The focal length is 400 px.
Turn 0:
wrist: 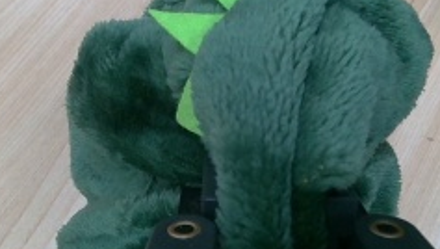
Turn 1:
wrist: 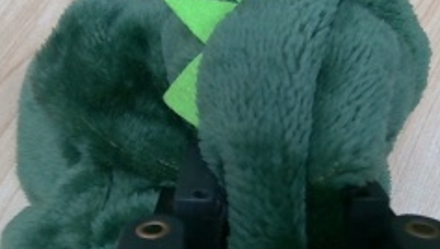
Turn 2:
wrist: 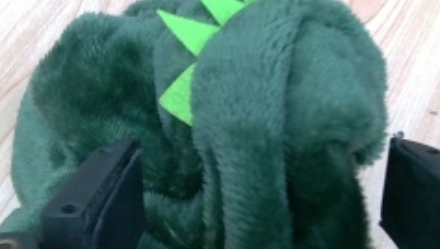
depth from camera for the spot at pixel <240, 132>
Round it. 0.07 metres.
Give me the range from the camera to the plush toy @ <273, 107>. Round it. 0.07 metres.
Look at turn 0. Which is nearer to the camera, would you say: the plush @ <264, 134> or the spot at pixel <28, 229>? The plush @ <264, 134>.
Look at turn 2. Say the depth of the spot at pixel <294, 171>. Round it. 0.07 metres.
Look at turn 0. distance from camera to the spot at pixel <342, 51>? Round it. 0.08 metres.
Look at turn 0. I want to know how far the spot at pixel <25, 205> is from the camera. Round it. 0.22 metres.
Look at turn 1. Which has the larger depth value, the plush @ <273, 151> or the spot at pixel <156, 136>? The spot at pixel <156, 136>.
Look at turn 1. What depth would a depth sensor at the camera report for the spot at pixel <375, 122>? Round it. 0.08 metres.
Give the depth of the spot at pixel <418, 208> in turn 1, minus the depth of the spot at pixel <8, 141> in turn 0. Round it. -0.08 metres.
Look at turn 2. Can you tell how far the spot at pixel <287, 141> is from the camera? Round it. 0.07 metres.
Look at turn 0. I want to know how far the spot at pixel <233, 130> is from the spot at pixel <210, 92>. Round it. 0.01 metres.
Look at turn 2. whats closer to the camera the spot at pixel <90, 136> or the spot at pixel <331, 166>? The spot at pixel <331, 166>.
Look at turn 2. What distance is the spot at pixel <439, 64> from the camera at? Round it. 0.19 metres.
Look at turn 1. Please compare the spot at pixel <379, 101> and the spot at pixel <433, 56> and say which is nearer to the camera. The spot at pixel <379, 101>.
